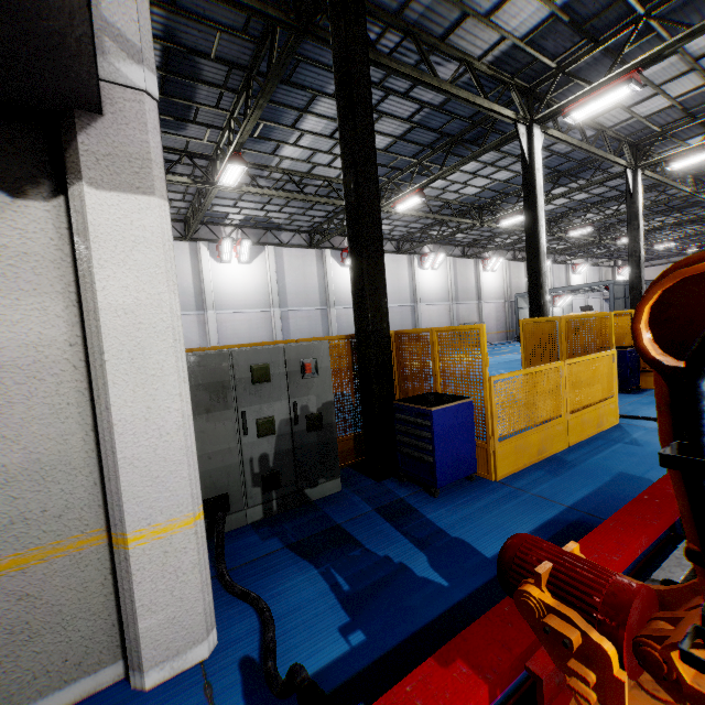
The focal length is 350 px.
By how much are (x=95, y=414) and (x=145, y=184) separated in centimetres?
159

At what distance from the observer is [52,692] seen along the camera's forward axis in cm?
229

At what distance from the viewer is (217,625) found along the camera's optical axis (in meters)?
2.88

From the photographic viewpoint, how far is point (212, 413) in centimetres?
415

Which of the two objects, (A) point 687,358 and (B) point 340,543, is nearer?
(A) point 687,358

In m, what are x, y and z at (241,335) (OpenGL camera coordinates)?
(-6.62, 1.02, -21.09)

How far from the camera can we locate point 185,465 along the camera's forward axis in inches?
98.7

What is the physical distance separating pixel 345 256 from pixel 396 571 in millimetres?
23370

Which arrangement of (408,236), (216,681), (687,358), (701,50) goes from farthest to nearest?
(408,236) > (701,50) > (216,681) > (687,358)

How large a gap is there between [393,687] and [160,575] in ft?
5.58

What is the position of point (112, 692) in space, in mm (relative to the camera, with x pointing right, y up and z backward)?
(-1622, -2301, -2387)

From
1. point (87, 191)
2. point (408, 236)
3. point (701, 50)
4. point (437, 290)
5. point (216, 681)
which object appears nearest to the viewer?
point (87, 191)

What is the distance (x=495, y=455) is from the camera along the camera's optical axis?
502cm

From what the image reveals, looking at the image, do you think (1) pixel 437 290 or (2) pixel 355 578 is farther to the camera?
(1) pixel 437 290

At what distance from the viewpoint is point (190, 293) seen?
64.2ft

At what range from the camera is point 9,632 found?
2.18 meters

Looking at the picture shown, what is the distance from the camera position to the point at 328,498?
493 centimetres

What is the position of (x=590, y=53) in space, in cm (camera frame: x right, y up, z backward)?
(623, 781, -921)

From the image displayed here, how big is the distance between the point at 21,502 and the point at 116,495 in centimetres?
53

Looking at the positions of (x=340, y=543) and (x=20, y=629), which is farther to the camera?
(x=340, y=543)

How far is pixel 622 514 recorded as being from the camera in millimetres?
2900

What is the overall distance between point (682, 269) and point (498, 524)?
148 inches

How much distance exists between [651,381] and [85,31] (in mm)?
12864
